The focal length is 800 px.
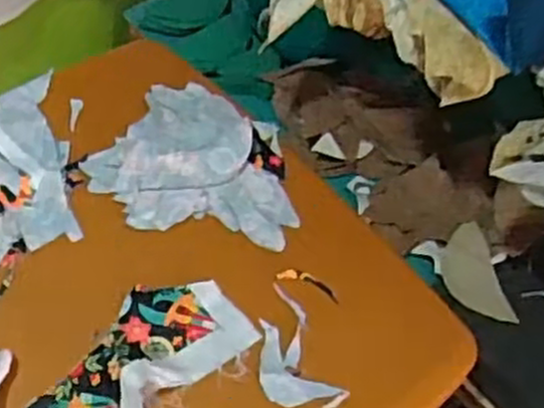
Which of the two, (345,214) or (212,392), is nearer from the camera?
(212,392)

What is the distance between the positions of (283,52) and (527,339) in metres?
0.433

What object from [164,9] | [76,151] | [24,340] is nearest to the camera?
[24,340]

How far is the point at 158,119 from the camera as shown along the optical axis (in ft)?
2.531

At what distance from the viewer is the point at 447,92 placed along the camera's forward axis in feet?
2.226

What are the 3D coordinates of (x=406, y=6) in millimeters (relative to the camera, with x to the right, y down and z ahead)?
(107, -161, 676)

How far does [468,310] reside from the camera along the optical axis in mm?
816

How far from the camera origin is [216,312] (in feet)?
2.159

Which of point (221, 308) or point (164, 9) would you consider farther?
point (164, 9)

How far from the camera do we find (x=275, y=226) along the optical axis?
0.724 metres

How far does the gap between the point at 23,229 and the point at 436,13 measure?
38.6 cm

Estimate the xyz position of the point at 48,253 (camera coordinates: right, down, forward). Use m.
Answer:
(-0.193, 0.043, 0.666)

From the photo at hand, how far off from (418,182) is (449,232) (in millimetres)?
73

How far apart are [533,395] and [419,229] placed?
20.0 centimetres

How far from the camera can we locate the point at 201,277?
0.682 meters

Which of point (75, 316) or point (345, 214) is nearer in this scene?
point (75, 316)

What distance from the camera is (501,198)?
0.866 m

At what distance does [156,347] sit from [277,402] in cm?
10.4

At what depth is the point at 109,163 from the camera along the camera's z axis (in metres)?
0.732

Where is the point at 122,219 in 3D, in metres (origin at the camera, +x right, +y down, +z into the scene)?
(-0.135, 0.014, 0.703)

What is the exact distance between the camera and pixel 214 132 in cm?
75.7

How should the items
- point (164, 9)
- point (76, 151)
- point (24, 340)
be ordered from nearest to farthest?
point (24, 340)
point (76, 151)
point (164, 9)

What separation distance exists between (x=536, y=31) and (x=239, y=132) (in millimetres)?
271
